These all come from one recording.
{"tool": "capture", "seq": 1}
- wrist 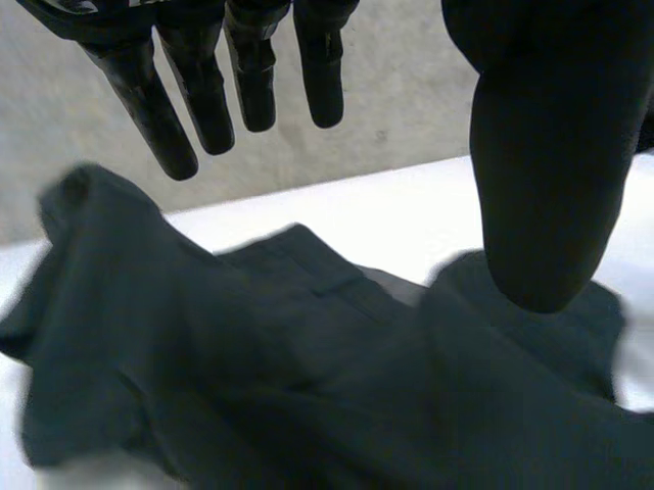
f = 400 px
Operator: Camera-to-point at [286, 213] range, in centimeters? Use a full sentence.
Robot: In camera coordinates, the point at [286, 213] has a depth of 66.4 centimeters.
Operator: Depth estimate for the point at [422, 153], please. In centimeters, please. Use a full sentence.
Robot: From the lens, the point at [422, 153] is about 83.6 centimeters away.
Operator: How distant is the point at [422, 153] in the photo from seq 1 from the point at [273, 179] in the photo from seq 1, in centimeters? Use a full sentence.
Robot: The actual distance between the point at [273, 179] in the photo from seq 1 and the point at [422, 153] in the photo from seq 1 is close to 31.7 centimeters.
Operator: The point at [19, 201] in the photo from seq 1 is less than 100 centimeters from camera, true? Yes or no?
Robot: yes
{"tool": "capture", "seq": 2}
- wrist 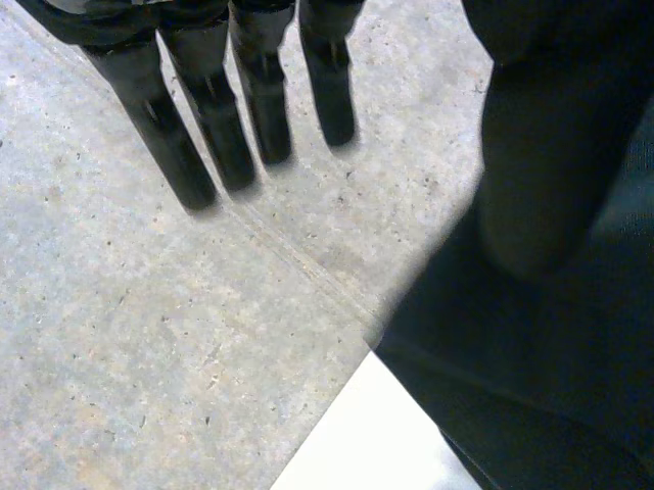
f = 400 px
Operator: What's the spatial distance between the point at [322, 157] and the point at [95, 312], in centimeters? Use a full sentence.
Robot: From the point at [322, 157] to the point at [95, 312] it is 33.4 centimeters.
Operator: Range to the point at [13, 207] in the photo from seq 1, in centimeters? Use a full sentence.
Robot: The point at [13, 207] in the photo from seq 1 sits 64.4 centimeters from the camera.
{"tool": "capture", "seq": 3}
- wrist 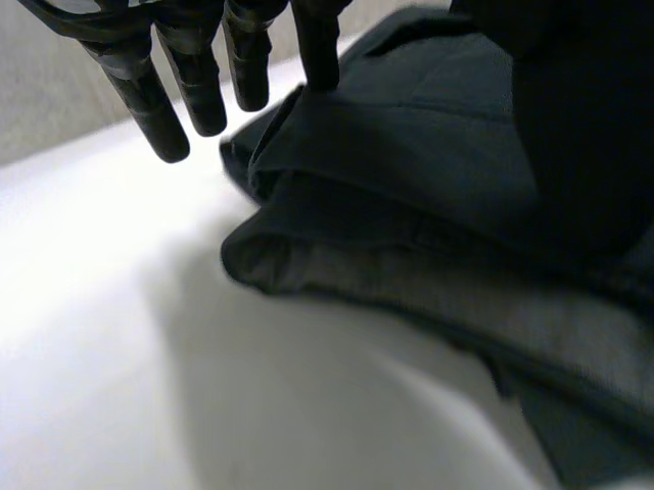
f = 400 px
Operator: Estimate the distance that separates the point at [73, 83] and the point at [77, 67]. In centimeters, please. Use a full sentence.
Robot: The estimated distance from the point at [77, 67] to the point at [73, 83] is 2.1 centimeters.
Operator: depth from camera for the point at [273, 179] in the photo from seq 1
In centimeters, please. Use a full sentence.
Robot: The distance from the camera to the point at [273, 179] in the photo from seq 1 comes out to 75.9 centimeters.
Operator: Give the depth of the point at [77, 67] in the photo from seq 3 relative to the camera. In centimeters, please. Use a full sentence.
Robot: The depth of the point at [77, 67] in the photo from seq 3 is 52.9 centimeters.
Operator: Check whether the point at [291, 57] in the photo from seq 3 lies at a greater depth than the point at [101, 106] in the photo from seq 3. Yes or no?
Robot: yes
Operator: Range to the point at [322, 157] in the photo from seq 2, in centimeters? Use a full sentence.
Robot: The camera sees the point at [322, 157] in the photo from seq 2 at a depth of 55.0 centimeters.
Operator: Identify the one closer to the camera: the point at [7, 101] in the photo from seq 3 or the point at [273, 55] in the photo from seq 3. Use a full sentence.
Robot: Between the point at [273, 55] in the photo from seq 3 and the point at [7, 101] in the photo from seq 3, the nearer to the camera turns out to be the point at [7, 101] in the photo from seq 3.
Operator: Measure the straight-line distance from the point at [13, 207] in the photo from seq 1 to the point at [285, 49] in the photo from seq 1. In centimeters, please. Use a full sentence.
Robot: The direct distance between the point at [13, 207] in the photo from seq 1 and the point at [285, 49] in the photo from seq 1 works out to 51.7 centimeters.
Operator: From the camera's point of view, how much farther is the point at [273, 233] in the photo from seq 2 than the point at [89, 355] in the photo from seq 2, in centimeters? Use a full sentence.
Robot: Along the viewing axis, the point at [273, 233] in the photo from seq 2 lies beyond the point at [89, 355] in the photo from seq 2 by 8.2 centimeters.
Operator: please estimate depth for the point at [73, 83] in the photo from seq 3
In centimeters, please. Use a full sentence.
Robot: The camera is separated from the point at [73, 83] in the photo from seq 3 by 53.2 centimeters.
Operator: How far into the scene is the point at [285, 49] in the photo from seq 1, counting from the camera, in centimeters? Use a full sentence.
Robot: The photo places the point at [285, 49] in the photo from seq 1 at a depth of 68.0 centimeters.
